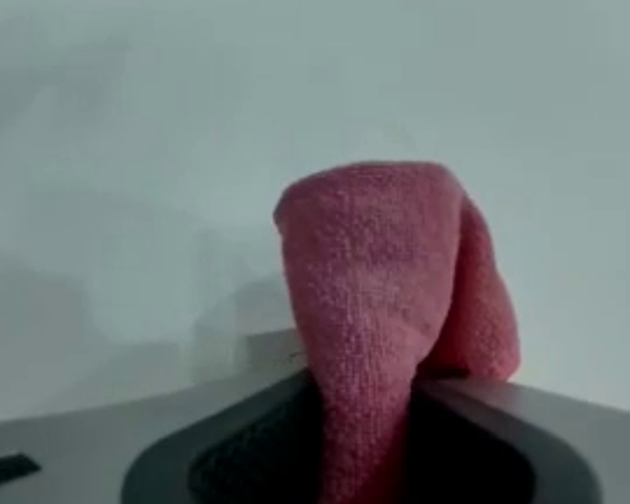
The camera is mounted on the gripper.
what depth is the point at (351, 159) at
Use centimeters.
15.2 cm

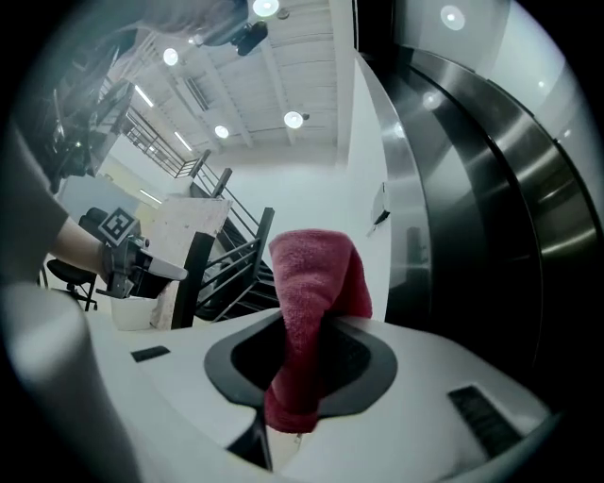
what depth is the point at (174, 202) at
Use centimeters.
177.3 cm

